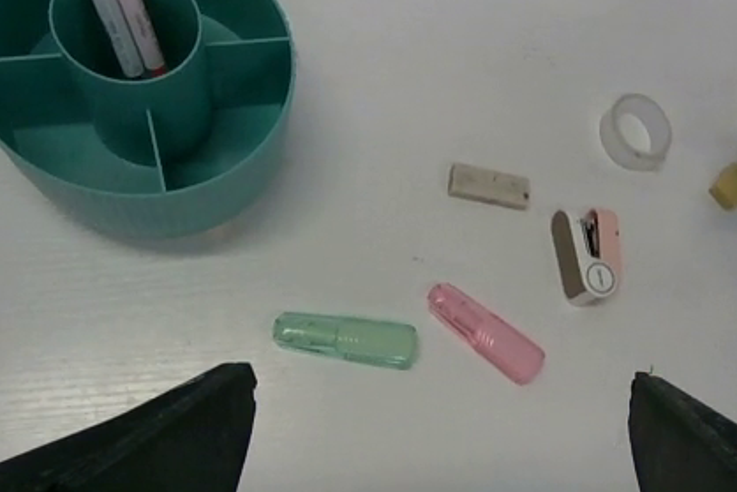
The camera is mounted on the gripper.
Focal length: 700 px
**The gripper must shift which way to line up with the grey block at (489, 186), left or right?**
right

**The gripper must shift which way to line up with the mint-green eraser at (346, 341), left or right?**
left

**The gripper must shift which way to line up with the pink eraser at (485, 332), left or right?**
right

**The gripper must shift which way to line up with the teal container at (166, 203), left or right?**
left

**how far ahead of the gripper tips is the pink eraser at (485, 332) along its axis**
18.4 centimeters forward.

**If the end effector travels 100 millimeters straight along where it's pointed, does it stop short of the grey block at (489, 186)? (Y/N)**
Y

